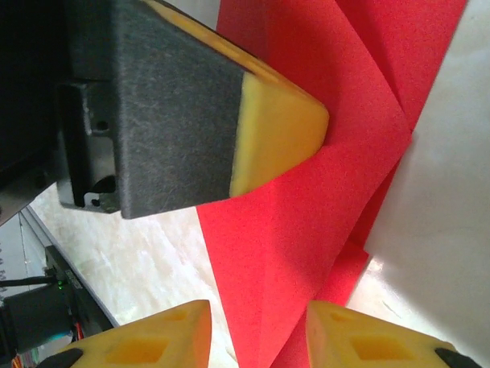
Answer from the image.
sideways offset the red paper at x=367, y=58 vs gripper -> 33 mm right
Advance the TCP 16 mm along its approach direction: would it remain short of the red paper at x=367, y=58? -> yes
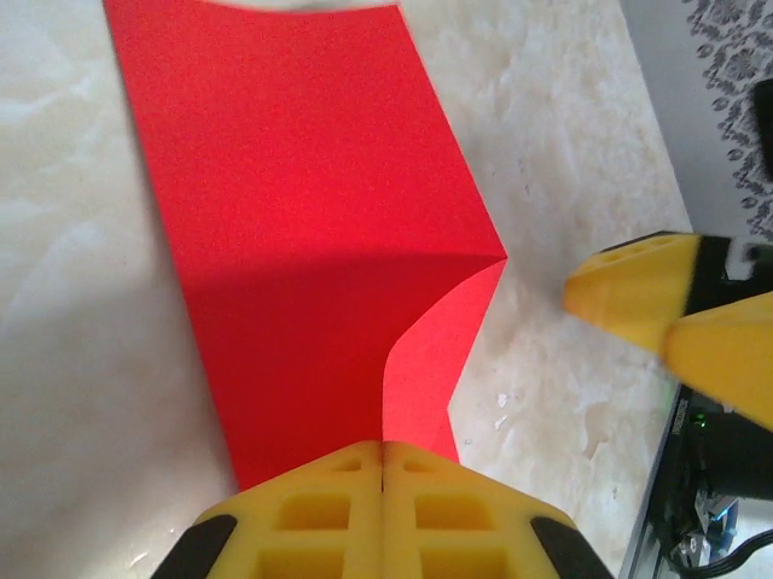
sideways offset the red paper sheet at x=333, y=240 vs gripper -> 16 mm left
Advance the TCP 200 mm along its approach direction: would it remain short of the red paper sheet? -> no
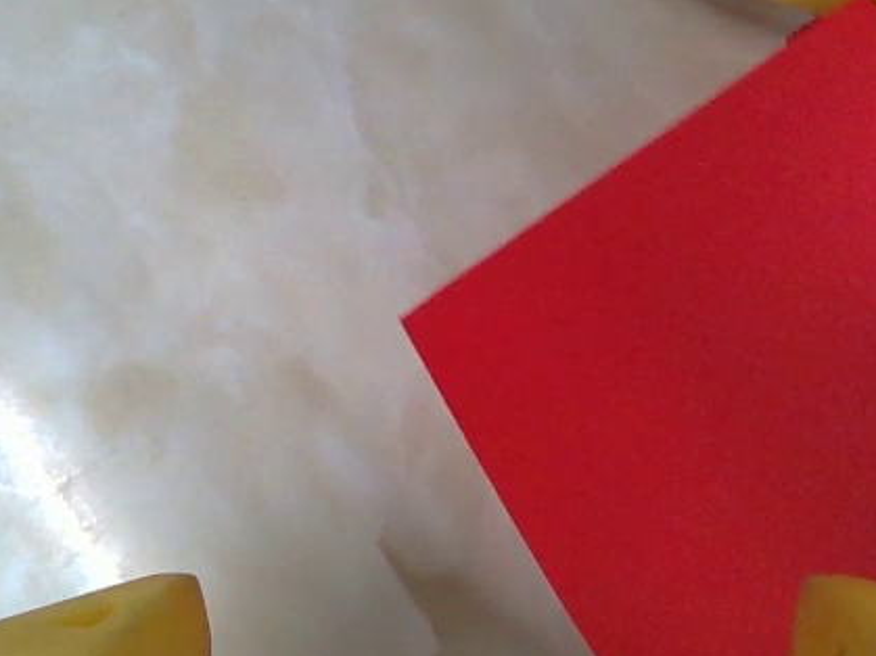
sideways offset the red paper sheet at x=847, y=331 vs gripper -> 51 mm right
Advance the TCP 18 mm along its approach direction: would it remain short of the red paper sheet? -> yes
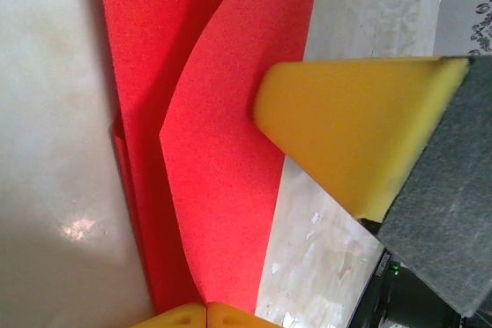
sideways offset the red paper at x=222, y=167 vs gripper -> 4 mm right
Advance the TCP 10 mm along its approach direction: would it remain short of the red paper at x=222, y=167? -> yes
